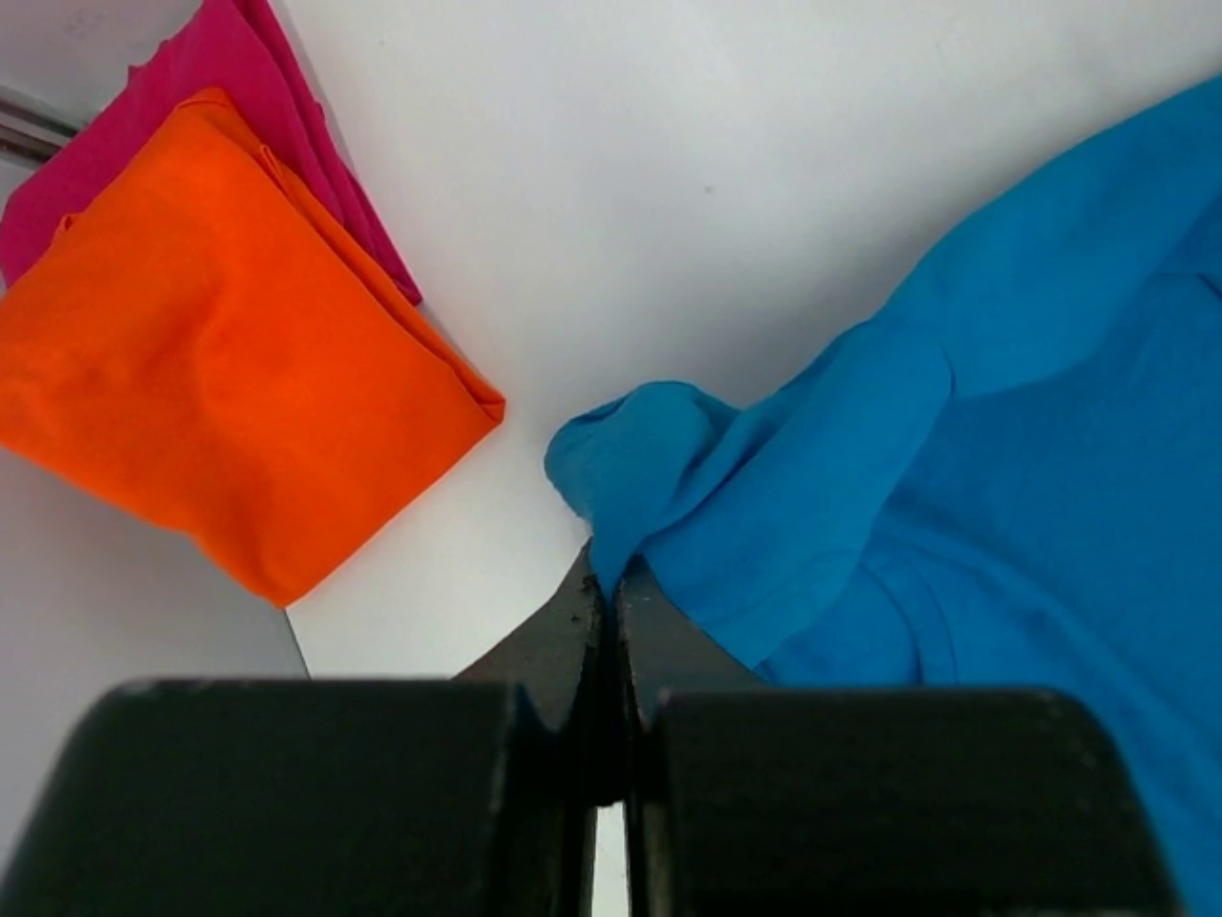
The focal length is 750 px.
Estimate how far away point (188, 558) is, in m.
0.441
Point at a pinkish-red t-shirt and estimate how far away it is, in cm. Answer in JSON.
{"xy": [239, 65], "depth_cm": 37.2}
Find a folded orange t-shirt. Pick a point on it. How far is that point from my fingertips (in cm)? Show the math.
Where the fingertips would meet: at (608, 553), depth ≈ 14.9 cm
Folded orange t-shirt: at (231, 409), depth ≈ 36.8 cm
Forward = object depth − fingertip depth = 36.8 − 14.9 = 21.9 cm
Right of the fingertips ≈ -19.0 cm
Down from the fingertips ≈ -4.5 cm
Straight-line distance = √(forward² + right² + down²) = √(21.9² + (-19.0)² + (-4.5)²) = 29.3 cm
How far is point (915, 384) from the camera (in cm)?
22.8
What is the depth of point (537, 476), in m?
0.382
